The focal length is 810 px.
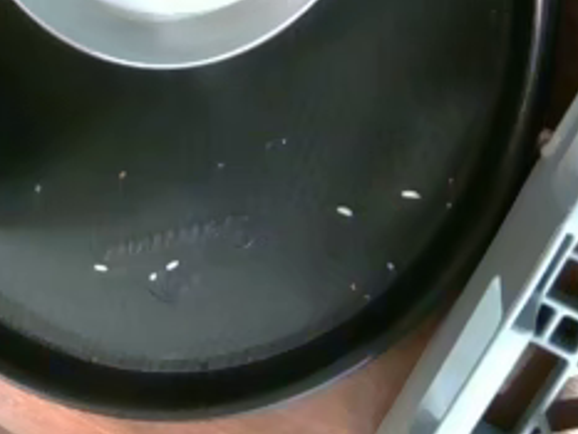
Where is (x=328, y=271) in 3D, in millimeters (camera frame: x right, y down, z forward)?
(17, 23, 345)

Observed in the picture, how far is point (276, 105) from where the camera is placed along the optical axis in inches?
13.08

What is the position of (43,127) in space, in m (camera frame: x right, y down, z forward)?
(-0.114, -0.041, 0.367)

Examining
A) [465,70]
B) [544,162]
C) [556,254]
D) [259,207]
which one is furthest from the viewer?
[259,207]

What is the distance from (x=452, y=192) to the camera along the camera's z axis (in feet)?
1.054

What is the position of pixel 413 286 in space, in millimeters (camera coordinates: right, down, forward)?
(49, 28, 328)

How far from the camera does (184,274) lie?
36.6 cm

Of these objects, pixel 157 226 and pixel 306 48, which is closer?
pixel 306 48

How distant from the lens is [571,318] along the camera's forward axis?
11.97 inches

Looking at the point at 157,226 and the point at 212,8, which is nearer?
the point at 212,8

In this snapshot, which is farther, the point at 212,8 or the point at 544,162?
the point at 212,8

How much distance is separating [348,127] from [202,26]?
72 mm

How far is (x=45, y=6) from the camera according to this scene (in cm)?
33.0

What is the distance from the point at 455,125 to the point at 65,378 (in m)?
0.221

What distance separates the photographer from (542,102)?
28.9 cm

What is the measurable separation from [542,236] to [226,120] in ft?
0.501

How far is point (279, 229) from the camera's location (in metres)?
0.346

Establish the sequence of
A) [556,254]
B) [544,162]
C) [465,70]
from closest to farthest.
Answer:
[556,254] → [544,162] → [465,70]

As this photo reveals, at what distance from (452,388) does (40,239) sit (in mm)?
214

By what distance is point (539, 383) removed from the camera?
1.075 ft

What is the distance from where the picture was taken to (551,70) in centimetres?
28.8

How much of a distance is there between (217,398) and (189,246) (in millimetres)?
70

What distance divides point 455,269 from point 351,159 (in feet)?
0.197
